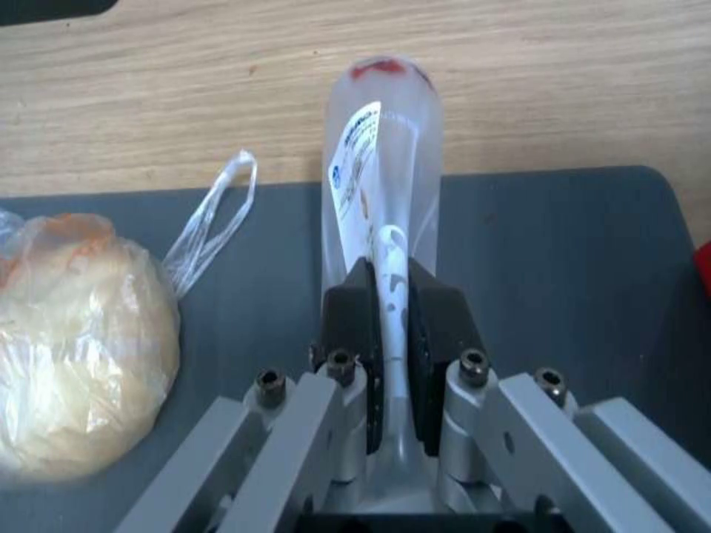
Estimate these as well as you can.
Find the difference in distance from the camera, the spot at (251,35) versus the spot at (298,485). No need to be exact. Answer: Roughly 7 in
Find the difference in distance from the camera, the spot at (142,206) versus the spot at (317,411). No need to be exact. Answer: Roughly 5 in
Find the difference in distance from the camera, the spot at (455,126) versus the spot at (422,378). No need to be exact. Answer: Roughly 4 in
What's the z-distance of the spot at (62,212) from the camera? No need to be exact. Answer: Roughly 8 in
